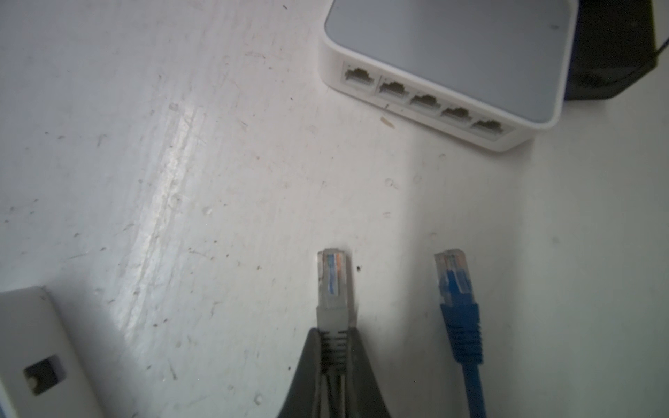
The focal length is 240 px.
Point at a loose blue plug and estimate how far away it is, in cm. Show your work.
Location: (454, 279)
Endpoints: (448, 338), (480, 330)
Size in pixels = √((480 − 448)² + (338 − 330)²) = 33 px
Real size ≈ 1.4 cm
Distance = focal length × real size ÷ size in pixels = 240 × 1.4 ÷ 33 = 10.2 cm
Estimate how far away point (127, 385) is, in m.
0.09
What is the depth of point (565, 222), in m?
0.13
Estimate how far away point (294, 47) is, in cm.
11.4
